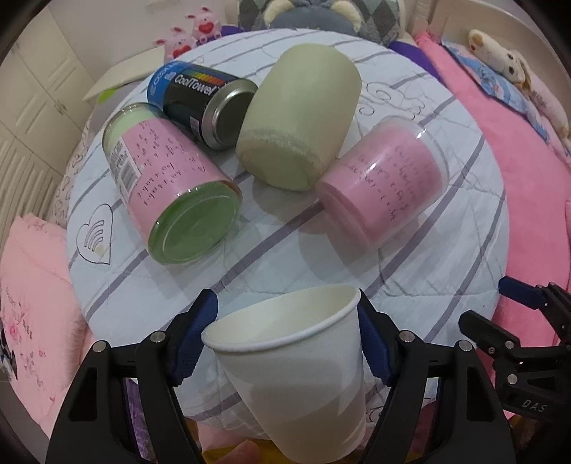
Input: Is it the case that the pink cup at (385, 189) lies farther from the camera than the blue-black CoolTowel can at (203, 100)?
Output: no
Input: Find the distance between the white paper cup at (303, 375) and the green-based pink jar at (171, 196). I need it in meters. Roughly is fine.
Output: 0.09 meters
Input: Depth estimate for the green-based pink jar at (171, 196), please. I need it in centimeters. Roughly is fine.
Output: 9 centimeters
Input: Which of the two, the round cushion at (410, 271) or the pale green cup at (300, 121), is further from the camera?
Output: the round cushion
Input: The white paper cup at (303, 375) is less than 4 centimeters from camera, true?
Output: no
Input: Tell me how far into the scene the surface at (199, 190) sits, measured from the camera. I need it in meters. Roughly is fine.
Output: 0.10 meters
